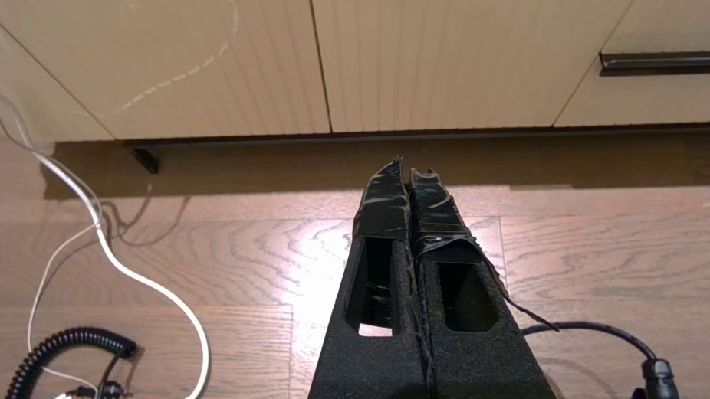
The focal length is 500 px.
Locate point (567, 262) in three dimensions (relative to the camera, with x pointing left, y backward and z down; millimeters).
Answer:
(-324, -753, 96)

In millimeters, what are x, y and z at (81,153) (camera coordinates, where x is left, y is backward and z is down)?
(480, -870, -81)

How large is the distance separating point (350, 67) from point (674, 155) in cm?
57.7

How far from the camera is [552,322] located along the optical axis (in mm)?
717

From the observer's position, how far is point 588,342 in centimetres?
71.4

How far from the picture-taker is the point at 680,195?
2.546ft

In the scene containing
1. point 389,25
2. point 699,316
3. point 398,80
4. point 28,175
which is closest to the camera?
point 389,25

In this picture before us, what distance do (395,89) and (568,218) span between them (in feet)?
1.208

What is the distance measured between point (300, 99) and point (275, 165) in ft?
0.775

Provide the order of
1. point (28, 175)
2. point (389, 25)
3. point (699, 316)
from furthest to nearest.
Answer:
point (28, 175) > point (699, 316) > point (389, 25)

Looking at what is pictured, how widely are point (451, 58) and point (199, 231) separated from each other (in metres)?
0.491

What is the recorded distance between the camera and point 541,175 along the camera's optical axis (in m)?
0.803

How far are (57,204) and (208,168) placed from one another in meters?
0.265

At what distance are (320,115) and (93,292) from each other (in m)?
0.475

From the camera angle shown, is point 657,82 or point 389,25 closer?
point 389,25

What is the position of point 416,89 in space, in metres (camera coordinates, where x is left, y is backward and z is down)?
(-0.076, -0.612, -0.135)

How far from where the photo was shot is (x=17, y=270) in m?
0.815

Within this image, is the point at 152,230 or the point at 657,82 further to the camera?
the point at 152,230

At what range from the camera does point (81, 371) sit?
75.7 cm

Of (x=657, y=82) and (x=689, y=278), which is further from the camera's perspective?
(x=689, y=278)

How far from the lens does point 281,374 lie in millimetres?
731

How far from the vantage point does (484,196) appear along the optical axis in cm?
79.9

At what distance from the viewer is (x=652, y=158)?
2.621 feet
